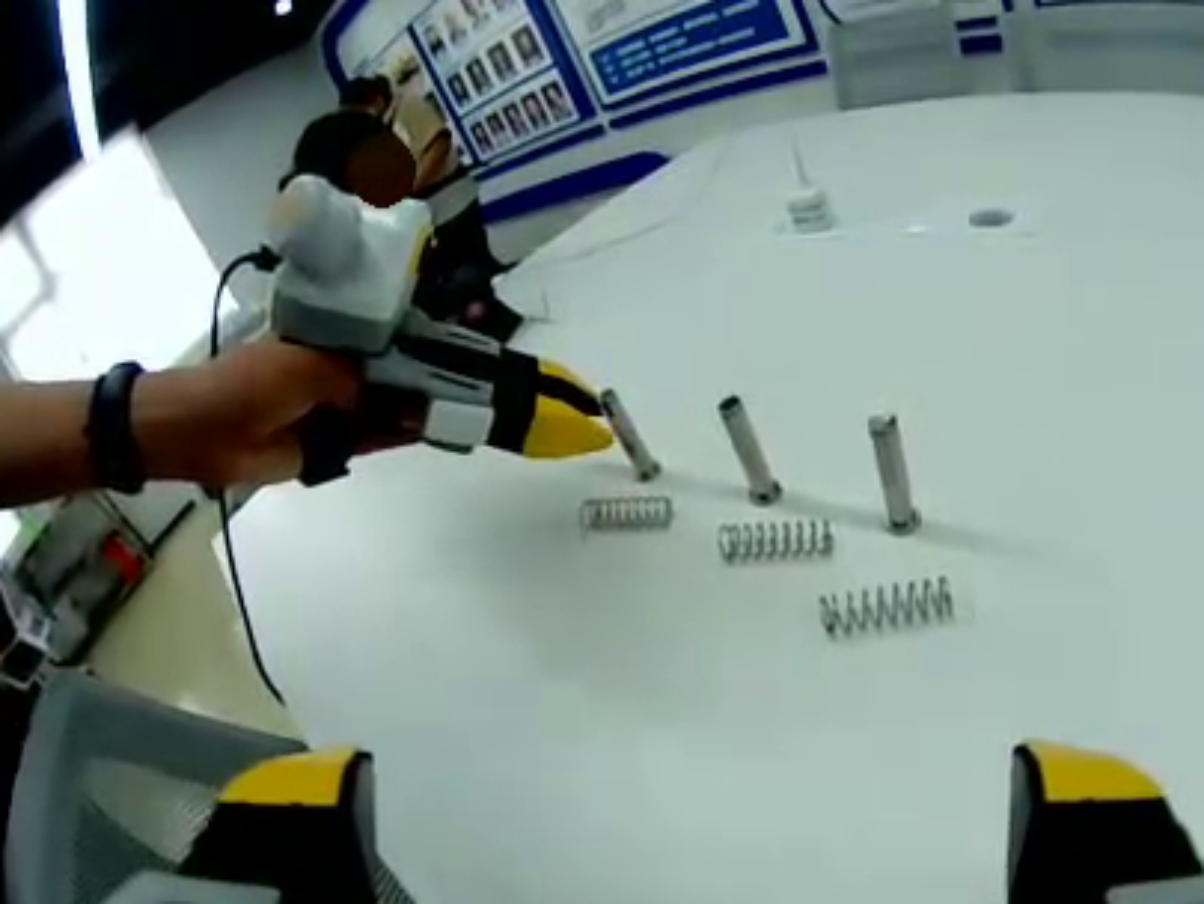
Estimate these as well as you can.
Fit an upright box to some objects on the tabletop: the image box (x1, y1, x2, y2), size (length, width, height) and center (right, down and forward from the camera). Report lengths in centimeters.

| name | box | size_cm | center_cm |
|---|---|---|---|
| metal rod | [868, 413, 919, 535] | [1.2, 0.7, 5.5] | [11.6, 1.2, 23.0] |

